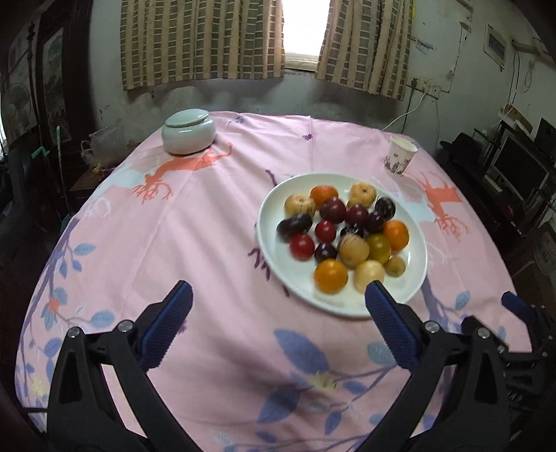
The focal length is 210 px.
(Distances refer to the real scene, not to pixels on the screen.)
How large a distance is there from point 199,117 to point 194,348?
453 millimetres

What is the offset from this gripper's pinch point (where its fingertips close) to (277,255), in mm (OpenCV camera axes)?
(0, 9, 137)

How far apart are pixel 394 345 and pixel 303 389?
0.15 meters

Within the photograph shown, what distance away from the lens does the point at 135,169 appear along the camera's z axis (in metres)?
0.40

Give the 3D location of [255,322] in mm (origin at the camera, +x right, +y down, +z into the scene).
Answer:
(-24, 112, 217)

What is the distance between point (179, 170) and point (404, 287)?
45.5 centimetres

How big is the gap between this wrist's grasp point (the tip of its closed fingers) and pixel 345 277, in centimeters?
12.8

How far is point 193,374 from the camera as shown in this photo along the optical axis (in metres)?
0.17

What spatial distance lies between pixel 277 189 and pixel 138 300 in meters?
0.25

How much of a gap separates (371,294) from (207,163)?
1.328 feet

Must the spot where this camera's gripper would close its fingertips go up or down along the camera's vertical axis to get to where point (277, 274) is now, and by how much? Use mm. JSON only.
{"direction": "down", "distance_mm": 23}

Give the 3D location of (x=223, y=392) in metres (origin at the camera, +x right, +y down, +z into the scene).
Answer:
(-0.054, 0.170, 0.156)

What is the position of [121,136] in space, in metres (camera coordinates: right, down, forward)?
(-0.778, -0.417, 0.795)

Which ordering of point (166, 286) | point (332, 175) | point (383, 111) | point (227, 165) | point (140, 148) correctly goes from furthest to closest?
1. point (383, 111)
2. point (140, 148)
3. point (227, 165)
4. point (332, 175)
5. point (166, 286)

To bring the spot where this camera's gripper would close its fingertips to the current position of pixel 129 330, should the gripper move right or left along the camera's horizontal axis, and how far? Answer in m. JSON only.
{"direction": "left", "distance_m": 0.058}

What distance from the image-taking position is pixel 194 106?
1.02m

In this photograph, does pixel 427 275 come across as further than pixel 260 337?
Yes

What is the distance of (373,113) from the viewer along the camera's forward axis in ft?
3.29

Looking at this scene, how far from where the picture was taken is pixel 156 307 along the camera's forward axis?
7.9cm

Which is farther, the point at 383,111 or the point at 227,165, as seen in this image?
the point at 383,111

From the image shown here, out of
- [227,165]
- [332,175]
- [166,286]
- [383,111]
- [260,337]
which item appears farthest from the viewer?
[383,111]

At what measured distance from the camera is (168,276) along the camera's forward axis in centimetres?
24.1

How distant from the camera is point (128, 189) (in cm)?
35.4

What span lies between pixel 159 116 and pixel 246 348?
51.94 inches

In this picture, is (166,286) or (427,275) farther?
(427,275)

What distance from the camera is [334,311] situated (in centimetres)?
19.9

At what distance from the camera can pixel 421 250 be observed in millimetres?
264
